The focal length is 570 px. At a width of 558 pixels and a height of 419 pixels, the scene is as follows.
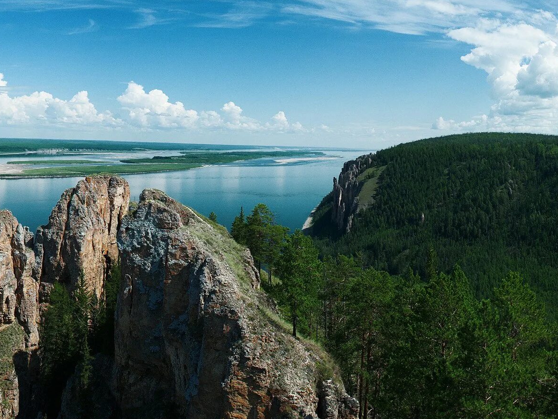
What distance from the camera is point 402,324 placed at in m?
25.1

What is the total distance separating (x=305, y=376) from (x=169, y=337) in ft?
27.7

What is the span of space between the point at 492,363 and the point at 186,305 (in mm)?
17806

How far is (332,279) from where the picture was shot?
37.1 meters

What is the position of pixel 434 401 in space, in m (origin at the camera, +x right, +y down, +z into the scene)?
(4.65, 5.76, 17.80)

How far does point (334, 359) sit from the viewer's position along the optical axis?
33103 mm

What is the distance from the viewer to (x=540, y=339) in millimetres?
23952

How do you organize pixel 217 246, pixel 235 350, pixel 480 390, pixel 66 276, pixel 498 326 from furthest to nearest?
pixel 66 276 > pixel 217 246 > pixel 235 350 > pixel 498 326 > pixel 480 390

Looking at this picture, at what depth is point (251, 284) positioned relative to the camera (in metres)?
31.2

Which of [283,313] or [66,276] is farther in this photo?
[66,276]

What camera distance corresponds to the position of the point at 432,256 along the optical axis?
29.4 m

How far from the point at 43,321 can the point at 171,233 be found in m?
13.7

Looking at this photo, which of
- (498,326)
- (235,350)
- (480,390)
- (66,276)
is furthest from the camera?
(66,276)

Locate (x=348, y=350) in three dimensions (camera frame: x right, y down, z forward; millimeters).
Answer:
(3423, 7050, 29319)

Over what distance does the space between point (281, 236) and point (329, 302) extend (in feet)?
26.5

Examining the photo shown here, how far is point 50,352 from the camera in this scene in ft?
122

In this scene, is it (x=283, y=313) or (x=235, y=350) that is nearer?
(x=235, y=350)

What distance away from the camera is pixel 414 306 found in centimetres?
2310

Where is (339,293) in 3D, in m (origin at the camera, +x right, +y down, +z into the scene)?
(3.67, 5.19, 35.84)

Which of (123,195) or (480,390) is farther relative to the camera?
(123,195)

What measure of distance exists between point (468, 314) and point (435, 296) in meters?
2.35

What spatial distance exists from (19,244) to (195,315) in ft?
53.8

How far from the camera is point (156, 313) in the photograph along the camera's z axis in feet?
105
